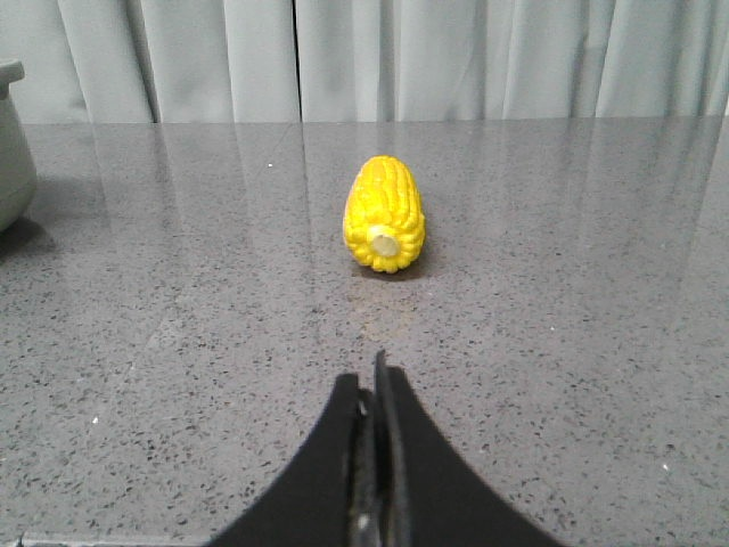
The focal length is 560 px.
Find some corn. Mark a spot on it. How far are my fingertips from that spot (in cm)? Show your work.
Where the fingertips would meet: pixel (375, 414), depth ≈ 11.7 cm
Corn: pixel (383, 222), depth ≈ 33.0 cm
Forward = object depth − fingertip depth = 33.0 − 11.7 = 21.3 cm
Right of the fingertips ≈ 1.0 cm
Down from the fingertips ≈ -5.4 cm
Straight-line distance = √(forward² + right² + down²) = √(21.3² + 1.0² + (-5.4)²) = 22.0 cm
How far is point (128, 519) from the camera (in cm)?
19.4
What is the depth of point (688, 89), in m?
0.711
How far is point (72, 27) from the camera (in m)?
0.698
